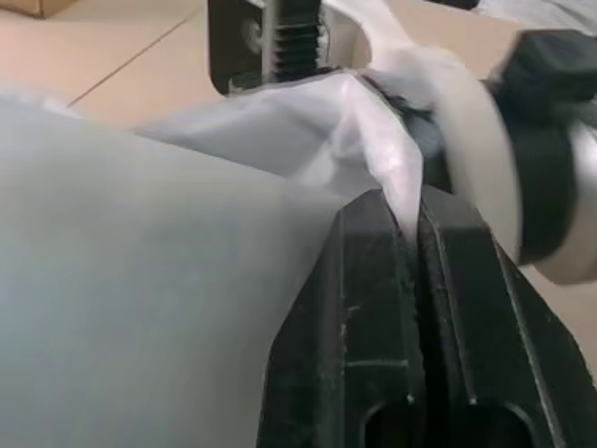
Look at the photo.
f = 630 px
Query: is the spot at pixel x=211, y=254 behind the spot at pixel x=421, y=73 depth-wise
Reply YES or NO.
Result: NO.
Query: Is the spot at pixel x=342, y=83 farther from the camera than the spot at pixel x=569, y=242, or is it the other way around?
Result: The spot at pixel x=569, y=242.
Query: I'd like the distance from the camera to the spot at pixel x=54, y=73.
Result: 15.8 inches.
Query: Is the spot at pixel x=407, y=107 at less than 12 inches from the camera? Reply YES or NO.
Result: YES.
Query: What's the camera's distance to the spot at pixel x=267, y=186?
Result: 4.0 inches.
